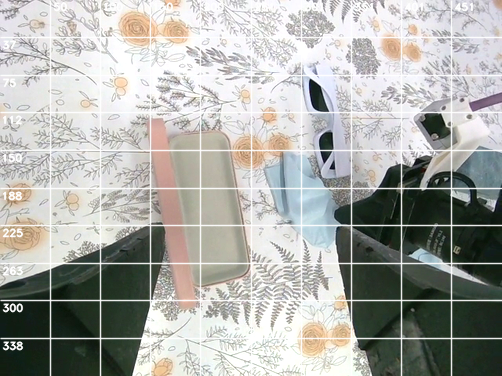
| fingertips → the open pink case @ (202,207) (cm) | 19.7 |
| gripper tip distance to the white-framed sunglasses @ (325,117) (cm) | 29.4 |
